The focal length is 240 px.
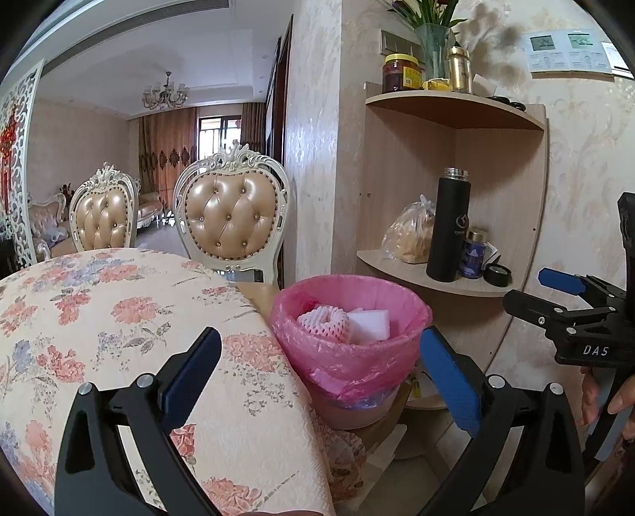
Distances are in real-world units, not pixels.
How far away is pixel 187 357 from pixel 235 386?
182 mm

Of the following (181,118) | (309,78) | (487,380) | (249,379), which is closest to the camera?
(487,380)

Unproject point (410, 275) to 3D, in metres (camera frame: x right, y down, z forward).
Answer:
(0.181, 0.026, 0.467)

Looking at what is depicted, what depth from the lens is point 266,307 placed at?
2.755 ft

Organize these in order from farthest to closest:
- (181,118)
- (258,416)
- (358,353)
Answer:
(181,118) > (358,353) > (258,416)

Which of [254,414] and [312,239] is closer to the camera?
[254,414]

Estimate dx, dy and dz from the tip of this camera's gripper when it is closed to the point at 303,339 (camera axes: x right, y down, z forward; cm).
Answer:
(-2.0, 6.1, 16.3)

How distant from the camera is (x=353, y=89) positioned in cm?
45.2

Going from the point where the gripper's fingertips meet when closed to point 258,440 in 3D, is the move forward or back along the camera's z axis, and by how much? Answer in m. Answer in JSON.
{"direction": "forward", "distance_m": 0.040}

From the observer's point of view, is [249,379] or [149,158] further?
[149,158]

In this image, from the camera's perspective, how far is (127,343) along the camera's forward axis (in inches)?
10.13

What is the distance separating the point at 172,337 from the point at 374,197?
0.494 metres

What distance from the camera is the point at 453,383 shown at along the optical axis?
76 mm

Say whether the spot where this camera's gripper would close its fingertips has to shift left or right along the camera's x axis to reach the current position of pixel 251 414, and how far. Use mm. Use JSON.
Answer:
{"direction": "left", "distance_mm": 67}

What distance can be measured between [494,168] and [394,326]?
0.432m

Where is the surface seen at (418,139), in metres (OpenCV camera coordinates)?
(0.242, -0.301, 0.511)

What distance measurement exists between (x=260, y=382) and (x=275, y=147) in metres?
2.284

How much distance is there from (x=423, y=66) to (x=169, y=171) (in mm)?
5623

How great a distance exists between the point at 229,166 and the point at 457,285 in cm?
99.6

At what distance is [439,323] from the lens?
67.1cm

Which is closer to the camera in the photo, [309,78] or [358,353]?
[358,353]

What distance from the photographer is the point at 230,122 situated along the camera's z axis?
4.472 metres

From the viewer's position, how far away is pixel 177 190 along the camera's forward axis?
0.917 metres

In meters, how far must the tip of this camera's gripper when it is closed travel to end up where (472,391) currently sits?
0.086

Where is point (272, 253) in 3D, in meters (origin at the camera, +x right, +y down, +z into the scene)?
(-0.209, -0.040, 1.066)

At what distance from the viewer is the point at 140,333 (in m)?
0.283

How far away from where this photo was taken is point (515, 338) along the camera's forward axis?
0.412 meters
